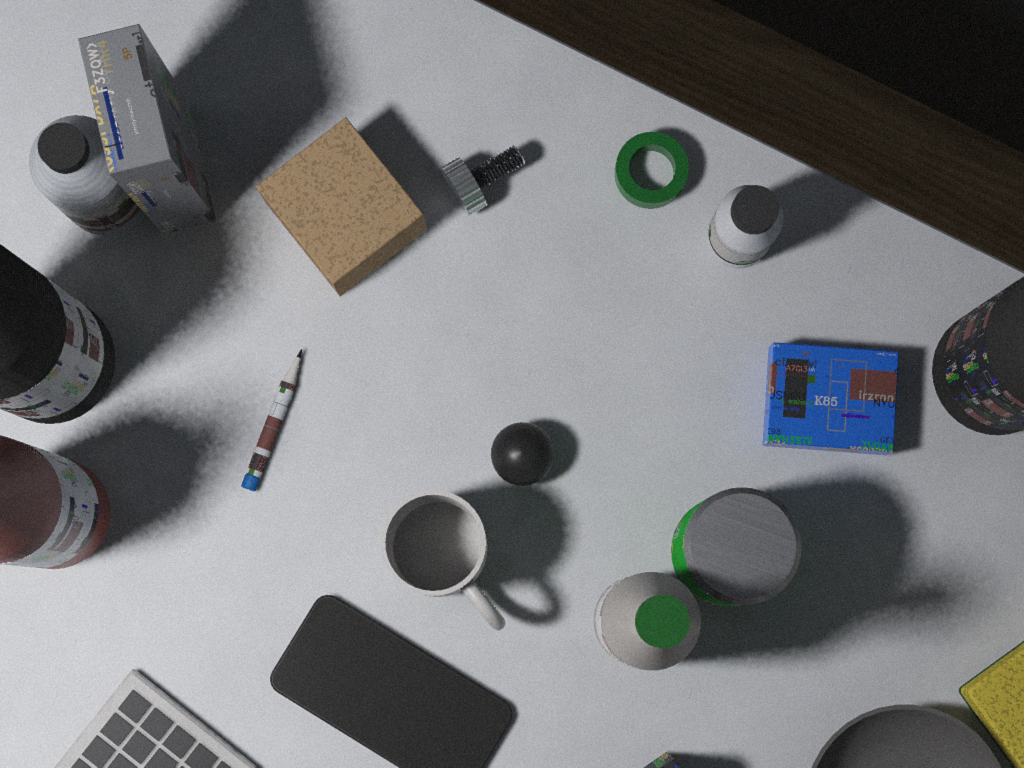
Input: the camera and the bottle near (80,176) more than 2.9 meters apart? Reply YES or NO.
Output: NO.
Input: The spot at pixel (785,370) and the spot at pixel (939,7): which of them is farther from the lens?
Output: The spot at pixel (939,7).
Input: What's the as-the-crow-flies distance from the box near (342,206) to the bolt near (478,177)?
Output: Approximately 0.10 meters.
